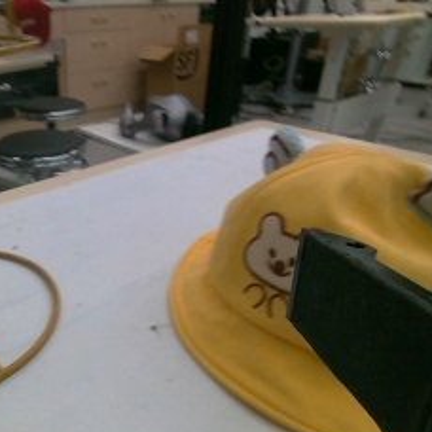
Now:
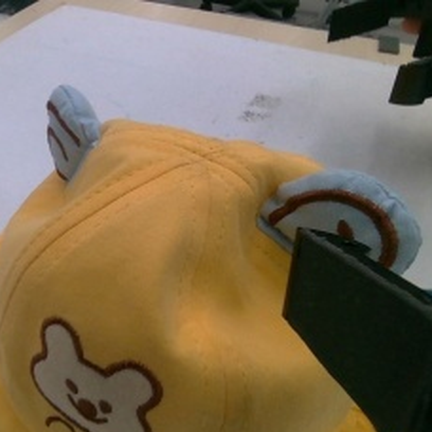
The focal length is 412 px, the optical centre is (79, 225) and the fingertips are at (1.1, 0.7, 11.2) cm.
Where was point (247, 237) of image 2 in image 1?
[396, 205]
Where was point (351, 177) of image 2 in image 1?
out of view
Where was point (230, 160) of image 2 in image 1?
[388, 158]
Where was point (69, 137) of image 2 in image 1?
[283, 152]
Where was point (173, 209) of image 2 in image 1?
[349, 167]
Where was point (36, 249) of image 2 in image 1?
[264, 183]
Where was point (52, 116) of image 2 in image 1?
[274, 143]
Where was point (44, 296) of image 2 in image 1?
[266, 202]
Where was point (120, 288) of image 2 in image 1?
[314, 194]
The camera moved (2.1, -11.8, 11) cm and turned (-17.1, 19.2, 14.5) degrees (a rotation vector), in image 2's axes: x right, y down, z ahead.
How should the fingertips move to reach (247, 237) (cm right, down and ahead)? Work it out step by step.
Match in image 1: (396, 205)
Lens distortion: small
With the camera's turn undone = (396, 205) rotated by (17.1, -19.2, -14.5) degrees = (205, 34)
Parallax in y = 34 - 237 = -203 px
Pixels from centre = 34 - 225 = -191 px
Depth = (focal length * move down - pixels from centre * move ahead) / parallax = (412 * (-11.8) - (-191) * 11) / (-203) = (-4861.6 - (-2101)) / (-203) = -2760.6 / (-203) = 13.6 cm
Right of the camera = (x - centre x) * depth / focal length = (247 - 79) * 13.6 / 412 = 5.5 cm
Down from the camera = (y - centre y) * depth / focal length = (237 - 225) * 13.6 / 412 = 0.4 cm
Offset = (right, down, depth) - fingertips = (5.5, 0.4, 13.6) - (1.1, 0.7, 11.2) = (4.4, -0.3, 2.4) cm
Is that point where the fingertips would close? no
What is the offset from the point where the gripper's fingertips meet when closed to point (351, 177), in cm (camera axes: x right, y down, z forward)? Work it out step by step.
Match in image 1: out of view, so can't triangulate
Depth: about 11.8 cm
Right of the camera = (x - centre x) * depth / focal length = (351 - 79) * 11.8 / 412 = 7.8 cm
Down from the camera = (y - centre y) * depth / focal length = (177 - 225) * 11.8 / 412 = -1.4 cm
Offset = (right, down, depth) - fingertips = (7.8, -1.4, 11.8) - (1.1, 0.7, 11.2) = (6.7, -2.1, 0.6) cm
Is that point where the fingertips would close? no
